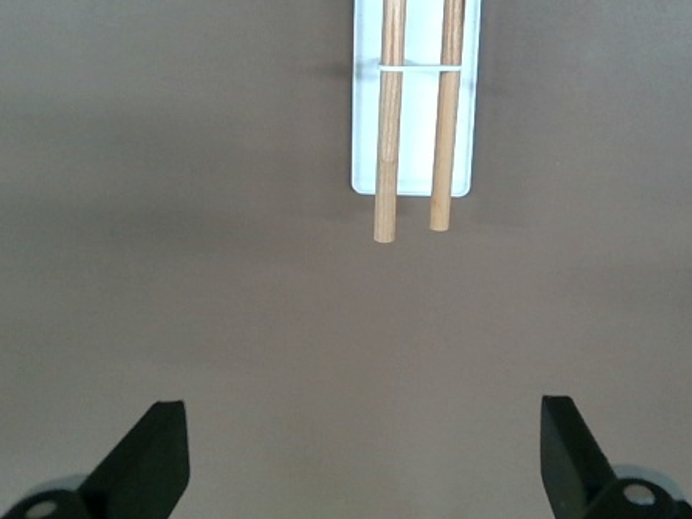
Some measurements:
Could you tell me how far to the left or right the rack @ x=419, y=51 is from the fingers in m?
=> Right: 0.022 metres.
please estimate depth for the rack @ x=419, y=51
Give it in m.
=> 0.486 metres.
From the hand camera, give the rack @ x=419, y=51's vertical offset from the gripper centerline. Give it in m.
=> Up: 0.140 metres.
